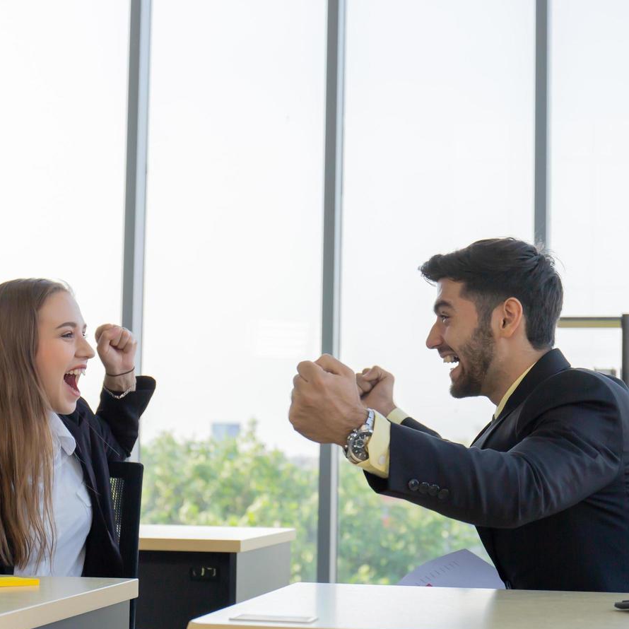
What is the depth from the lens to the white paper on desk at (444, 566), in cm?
183.3
